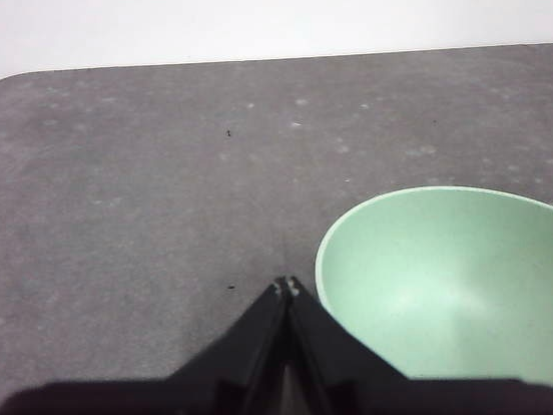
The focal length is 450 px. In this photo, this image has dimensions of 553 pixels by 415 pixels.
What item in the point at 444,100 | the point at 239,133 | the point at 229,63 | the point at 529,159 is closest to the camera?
the point at 529,159

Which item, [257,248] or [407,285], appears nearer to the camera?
[407,285]

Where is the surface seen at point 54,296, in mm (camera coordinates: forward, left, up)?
(311, 149, -59)

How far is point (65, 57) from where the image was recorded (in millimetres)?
734

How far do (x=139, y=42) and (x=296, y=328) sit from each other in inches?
28.71

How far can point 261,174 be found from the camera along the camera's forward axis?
439 millimetres

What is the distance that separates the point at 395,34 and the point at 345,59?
100 millimetres

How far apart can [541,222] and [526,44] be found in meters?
0.687

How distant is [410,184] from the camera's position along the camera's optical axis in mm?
415

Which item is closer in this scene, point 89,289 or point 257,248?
point 89,289

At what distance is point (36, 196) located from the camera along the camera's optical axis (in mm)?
417

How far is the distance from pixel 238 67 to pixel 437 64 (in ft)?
1.033

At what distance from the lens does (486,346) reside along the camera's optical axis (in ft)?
0.810

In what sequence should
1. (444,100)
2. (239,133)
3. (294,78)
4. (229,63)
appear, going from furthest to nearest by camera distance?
(229,63)
(294,78)
(444,100)
(239,133)

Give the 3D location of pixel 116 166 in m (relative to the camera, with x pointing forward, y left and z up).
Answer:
(0.462, 0.161, 0.041)

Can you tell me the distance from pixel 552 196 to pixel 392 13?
479 millimetres

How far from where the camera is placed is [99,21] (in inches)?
27.93

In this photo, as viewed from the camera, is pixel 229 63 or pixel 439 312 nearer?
pixel 439 312

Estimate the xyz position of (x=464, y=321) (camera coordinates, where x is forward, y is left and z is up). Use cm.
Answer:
(26.0, -10.7, -6.5)

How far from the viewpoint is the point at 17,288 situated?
31.8 cm

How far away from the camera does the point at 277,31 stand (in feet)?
2.445

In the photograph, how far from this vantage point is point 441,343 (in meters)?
0.252

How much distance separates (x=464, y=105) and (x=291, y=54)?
321mm
